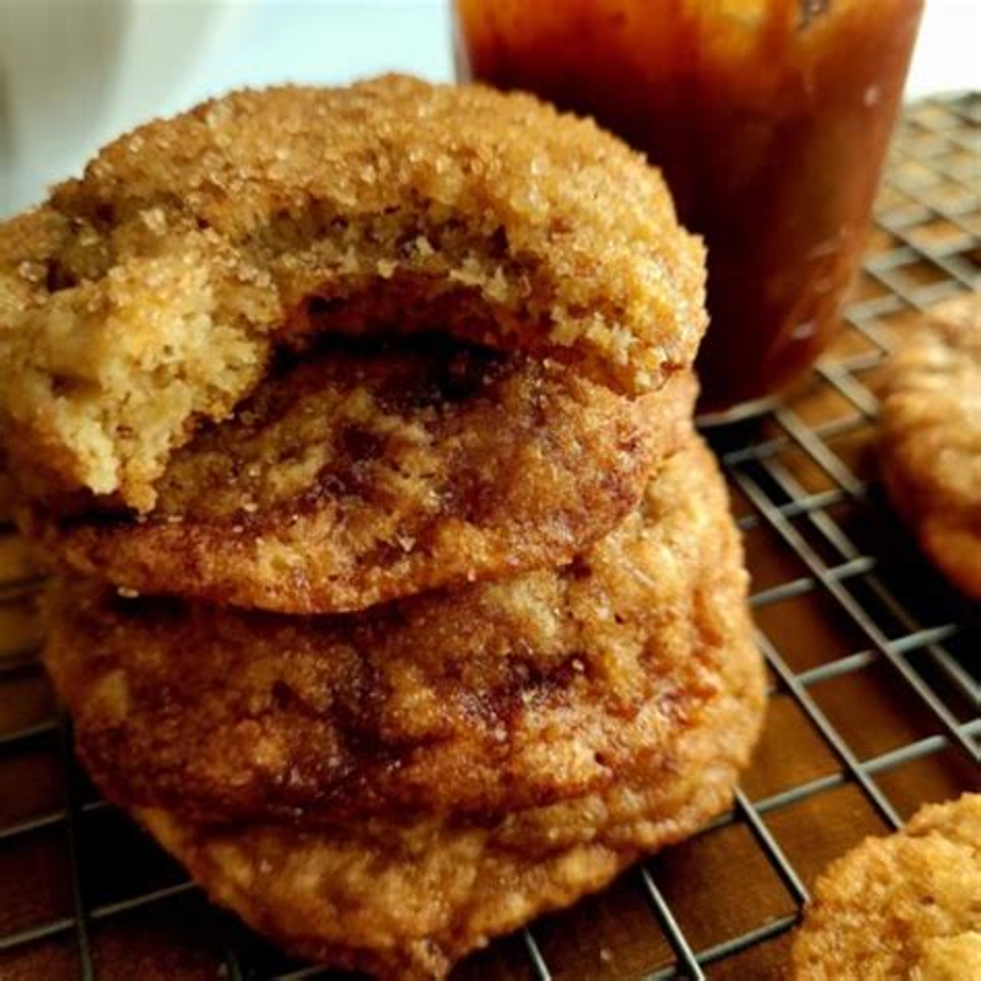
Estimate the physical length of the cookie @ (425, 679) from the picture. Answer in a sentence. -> It measures roughly 7.2 centimetres.
